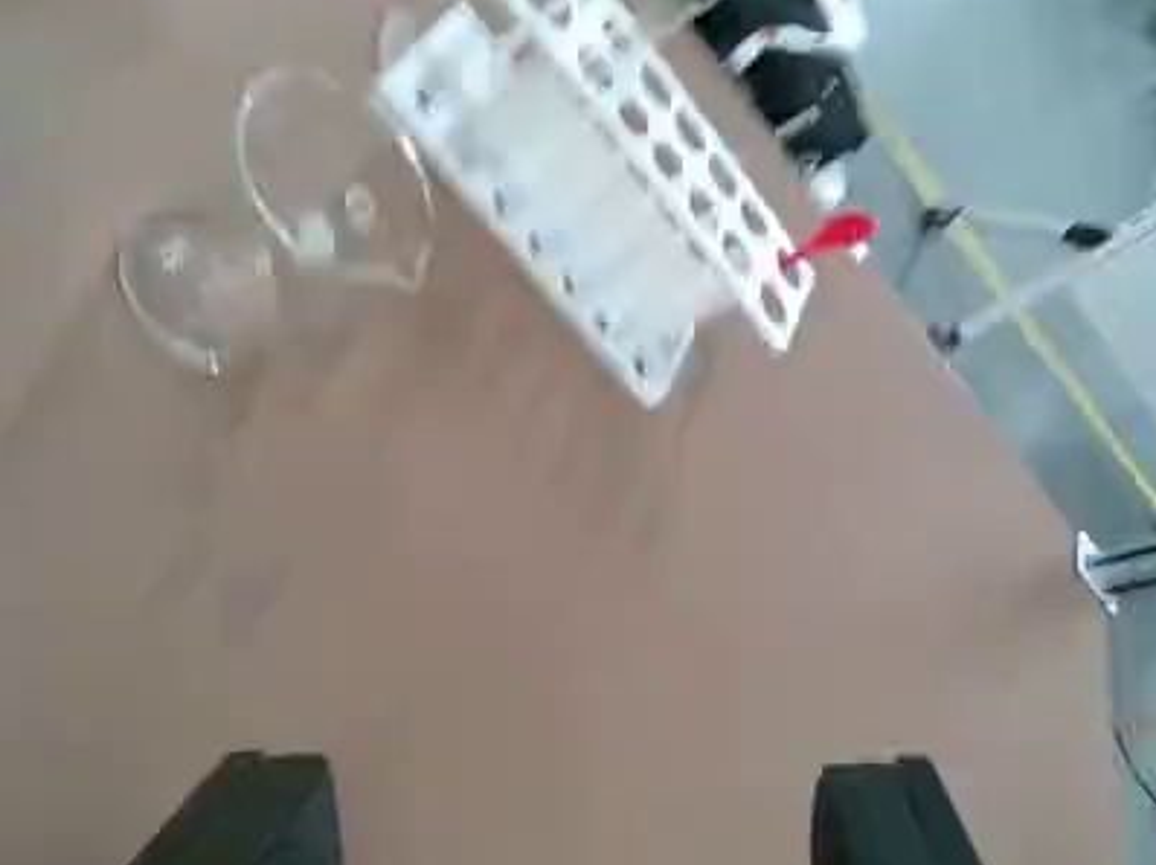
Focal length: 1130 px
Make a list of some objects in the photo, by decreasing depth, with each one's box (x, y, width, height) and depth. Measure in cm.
1. red pipette: [778, 209, 99, 61]; 57.4 cm
2. clear wine glass: [119, 12, 314, 365]; 50.1 cm
3. clear glass container: [235, 67, 198, 223]; 50.0 cm
4. clear glass container: [116, 209, 166, 168]; 43.7 cm

